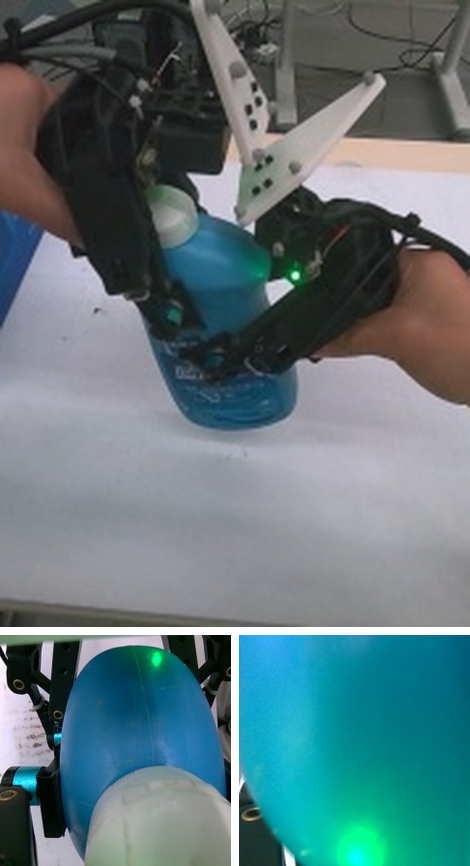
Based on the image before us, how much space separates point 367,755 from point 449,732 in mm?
16

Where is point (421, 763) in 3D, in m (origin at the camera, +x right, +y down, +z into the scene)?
(0.013, 0.002, 0.052)

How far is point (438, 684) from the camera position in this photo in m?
0.048

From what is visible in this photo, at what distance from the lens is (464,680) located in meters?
0.047

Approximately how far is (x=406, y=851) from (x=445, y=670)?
37 millimetres

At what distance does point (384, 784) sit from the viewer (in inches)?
2.17

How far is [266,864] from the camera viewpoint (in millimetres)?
63

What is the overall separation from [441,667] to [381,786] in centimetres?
2.5

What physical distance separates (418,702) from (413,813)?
0.022 m

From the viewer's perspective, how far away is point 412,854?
0.192 feet

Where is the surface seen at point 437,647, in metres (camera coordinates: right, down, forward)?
(0.014, -0.017, 0.046)

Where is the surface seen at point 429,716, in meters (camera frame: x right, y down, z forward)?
(0.013, -0.006, 0.050)

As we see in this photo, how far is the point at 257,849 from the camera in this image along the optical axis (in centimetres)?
6.7

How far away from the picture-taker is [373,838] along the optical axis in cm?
6.0

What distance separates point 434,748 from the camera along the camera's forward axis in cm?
5.1

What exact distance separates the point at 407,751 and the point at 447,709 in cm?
1.1

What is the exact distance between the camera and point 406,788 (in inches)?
2.14
